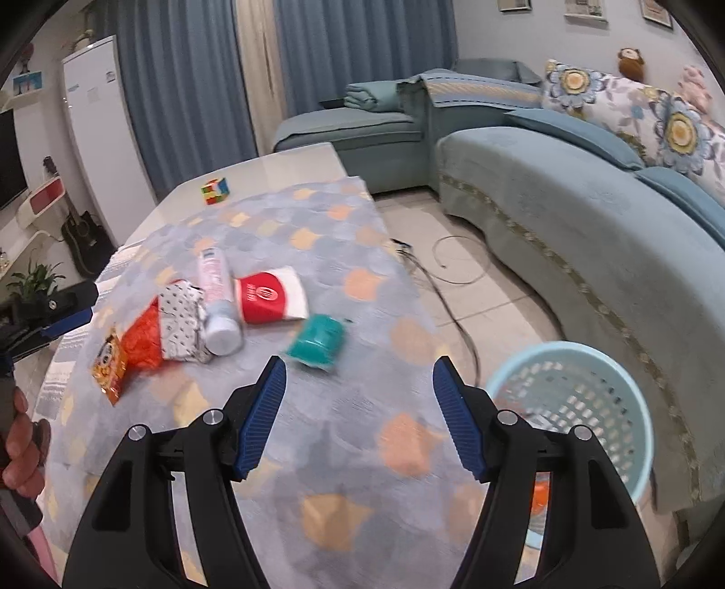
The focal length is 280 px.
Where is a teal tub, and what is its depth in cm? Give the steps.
Position in the image: (317, 340)
Edges: (307, 366), (329, 315)
Size in pixels = √((329 − 307)² + (366 − 315)²) = 56 px
Physical size ≈ 5.2 cm
Distance = focal length × physical size ÷ size in pixels = 280 × 5.2 ÷ 56 = 26.0 cm
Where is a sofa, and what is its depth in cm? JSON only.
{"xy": [566, 226], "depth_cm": 55.5}
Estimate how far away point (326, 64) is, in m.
1.591
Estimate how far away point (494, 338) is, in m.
0.712
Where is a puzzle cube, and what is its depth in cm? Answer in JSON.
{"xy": [215, 190], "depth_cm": 63.3}
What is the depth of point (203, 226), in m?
0.503
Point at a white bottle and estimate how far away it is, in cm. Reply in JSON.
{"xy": [217, 303], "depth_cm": 26.8}
